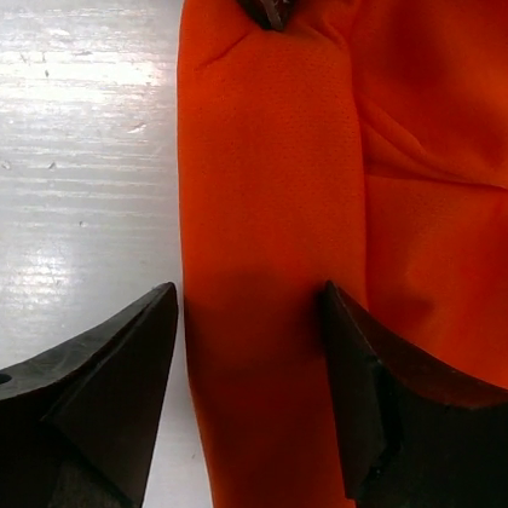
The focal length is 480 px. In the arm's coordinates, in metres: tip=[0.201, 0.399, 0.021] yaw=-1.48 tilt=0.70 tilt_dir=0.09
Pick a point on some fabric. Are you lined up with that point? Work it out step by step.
Fabric: at (426, 148)
Going straight down, the gripper lands at: (248, 298)
Offset right in the image ≈ 0.052 m
Offset up in the image ≈ 0.046 m
Image right, in the arm's axes = (cos(yaw), sin(yaw)) = (cos(-1.48), sin(-1.48)) = (0.091, -0.996)
Image up, in the arm's axes = (-sin(yaw), cos(yaw)) = (0.996, 0.091)
Move = offset right × image right + offset up × image up = 0.052 × (0.091, -0.996) + 0.046 × (0.996, 0.091) = (0.051, -0.048) m
New position = tip + move = (0.201, 0.399) + (0.051, -0.048) = (0.252, 0.351) m
Length of the move = √(0.051² + (-0.048)²) = 0.070 m
Lined up (within 0.02 m)? 0.070 ≥ 0.02, so no
